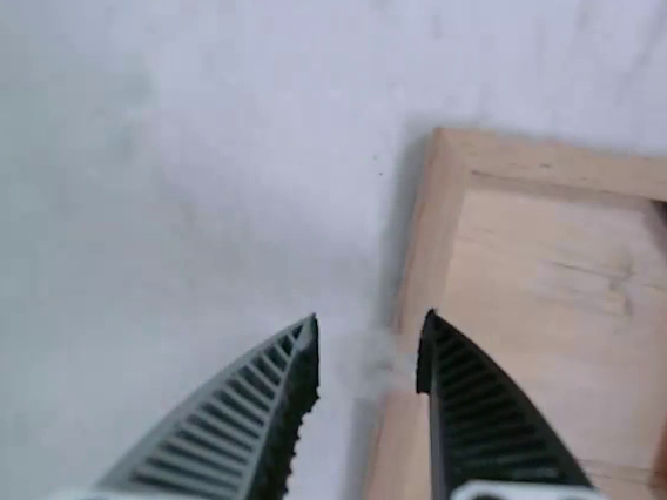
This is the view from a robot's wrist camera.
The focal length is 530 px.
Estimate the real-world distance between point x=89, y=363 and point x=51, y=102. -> 6.8 cm or so.
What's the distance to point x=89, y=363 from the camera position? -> Roughly 14.6 cm from the viewpoint.
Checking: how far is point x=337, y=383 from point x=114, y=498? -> approx 7.5 cm
